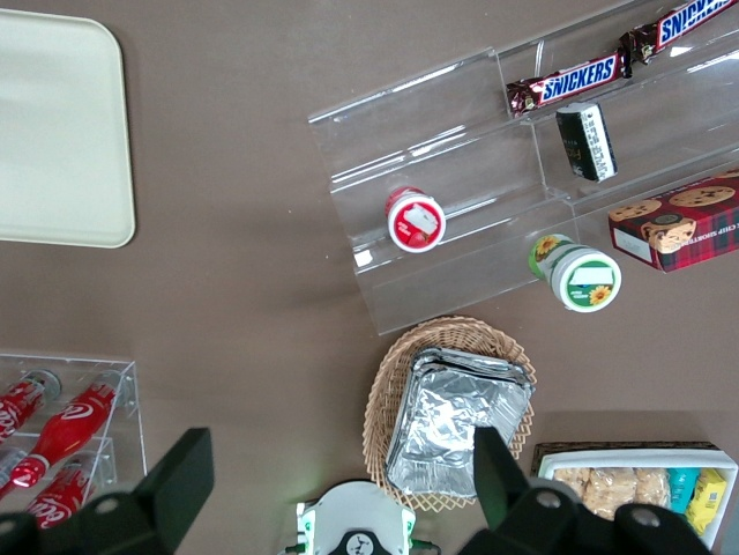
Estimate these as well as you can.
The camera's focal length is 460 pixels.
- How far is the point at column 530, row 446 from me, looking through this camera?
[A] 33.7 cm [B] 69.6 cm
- B
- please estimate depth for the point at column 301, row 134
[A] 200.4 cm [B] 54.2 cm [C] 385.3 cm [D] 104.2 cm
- B
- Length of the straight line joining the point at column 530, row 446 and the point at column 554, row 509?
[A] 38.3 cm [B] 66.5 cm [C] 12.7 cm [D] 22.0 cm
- B
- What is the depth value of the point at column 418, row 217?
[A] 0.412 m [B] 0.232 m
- A
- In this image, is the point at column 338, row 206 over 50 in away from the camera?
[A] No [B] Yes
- A
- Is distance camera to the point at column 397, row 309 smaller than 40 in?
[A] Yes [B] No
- A
